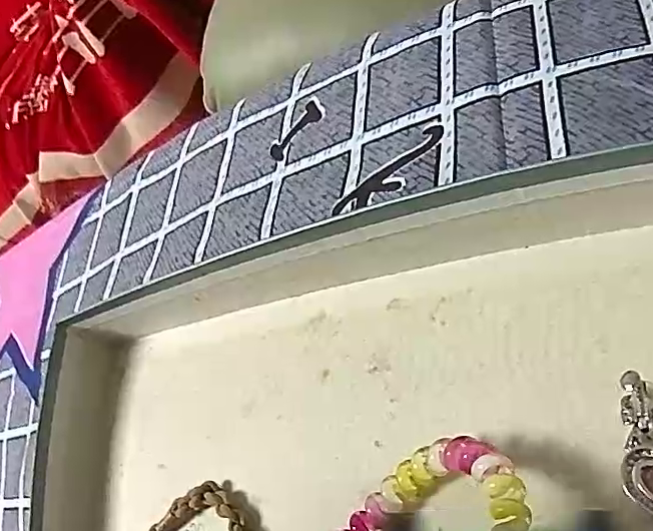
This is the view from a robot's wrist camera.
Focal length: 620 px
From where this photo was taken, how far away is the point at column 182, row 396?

I'd say 238 mm.

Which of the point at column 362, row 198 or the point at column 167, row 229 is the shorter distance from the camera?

That would be the point at column 362, row 198.

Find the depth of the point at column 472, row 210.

The camera is 159 mm from the point at column 472, row 210.

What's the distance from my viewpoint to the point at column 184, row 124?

808 mm from the camera.

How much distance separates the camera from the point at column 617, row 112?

Depth: 174 mm.

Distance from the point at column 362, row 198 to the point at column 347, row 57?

roughly 85 mm

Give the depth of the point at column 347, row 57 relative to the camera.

Looks like 270 mm.

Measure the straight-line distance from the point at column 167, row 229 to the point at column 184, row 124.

Best guess: 548 mm.

